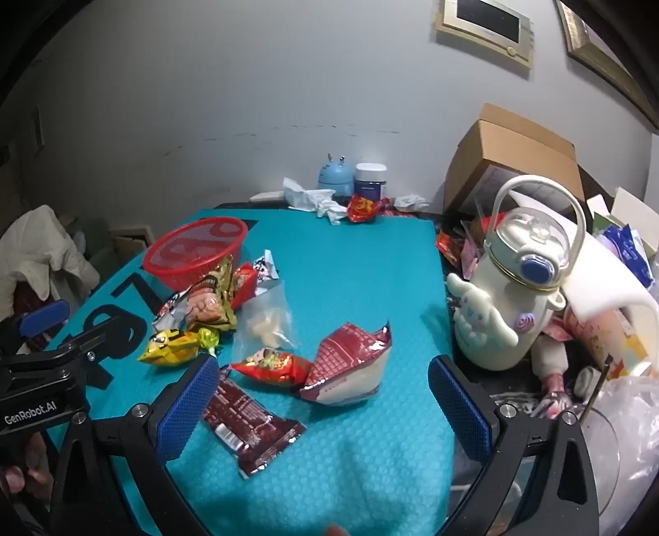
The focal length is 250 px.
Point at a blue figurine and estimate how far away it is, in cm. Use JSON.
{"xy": [335, 175], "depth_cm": 51.2}
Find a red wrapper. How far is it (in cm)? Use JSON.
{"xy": [351, 358], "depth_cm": 17.2}
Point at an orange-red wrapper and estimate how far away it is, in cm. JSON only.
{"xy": [275, 367], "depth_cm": 20.8}
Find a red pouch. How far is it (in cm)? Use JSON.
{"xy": [362, 209], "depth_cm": 48.0}
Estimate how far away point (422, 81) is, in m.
0.39
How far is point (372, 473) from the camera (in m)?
0.15
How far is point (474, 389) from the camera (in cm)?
7.3
